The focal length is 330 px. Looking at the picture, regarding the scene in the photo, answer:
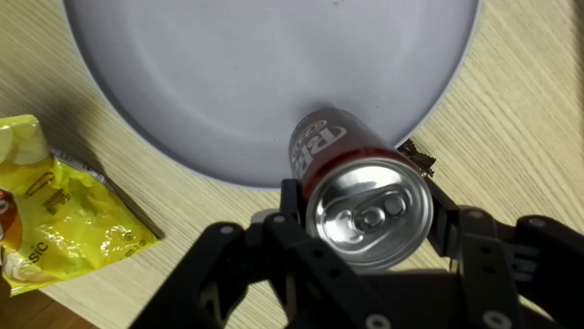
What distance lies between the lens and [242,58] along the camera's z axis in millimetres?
237

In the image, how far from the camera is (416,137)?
25.5cm

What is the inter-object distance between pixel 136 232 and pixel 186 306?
217 millimetres

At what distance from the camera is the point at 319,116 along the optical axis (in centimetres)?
20.6

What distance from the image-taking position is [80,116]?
10.39 inches

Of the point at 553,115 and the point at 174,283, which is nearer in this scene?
the point at 174,283

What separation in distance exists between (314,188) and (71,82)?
223 millimetres

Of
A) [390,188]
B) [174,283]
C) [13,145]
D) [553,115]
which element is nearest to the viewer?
[174,283]

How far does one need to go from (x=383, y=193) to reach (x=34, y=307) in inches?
71.35

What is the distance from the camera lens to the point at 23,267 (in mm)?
245

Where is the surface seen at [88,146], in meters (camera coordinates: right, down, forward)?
(-0.167, -0.015, 0.272)

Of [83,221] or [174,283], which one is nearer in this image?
[174,283]

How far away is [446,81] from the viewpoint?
234mm

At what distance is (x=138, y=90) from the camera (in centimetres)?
24.3

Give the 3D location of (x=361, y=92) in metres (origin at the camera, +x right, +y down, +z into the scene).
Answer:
(0.048, -0.052, 0.241)

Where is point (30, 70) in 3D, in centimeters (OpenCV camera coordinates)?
(-19.9, -7.1, 25.3)

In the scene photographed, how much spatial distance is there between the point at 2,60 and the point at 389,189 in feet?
0.967

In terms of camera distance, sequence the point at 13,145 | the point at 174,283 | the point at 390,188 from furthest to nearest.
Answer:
the point at 13,145
the point at 390,188
the point at 174,283

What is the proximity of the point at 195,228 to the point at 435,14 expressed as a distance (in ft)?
0.828

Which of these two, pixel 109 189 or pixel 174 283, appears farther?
pixel 109 189

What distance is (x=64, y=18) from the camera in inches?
9.38

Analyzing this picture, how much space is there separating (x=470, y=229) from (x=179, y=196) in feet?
0.766

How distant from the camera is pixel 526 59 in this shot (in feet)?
0.772
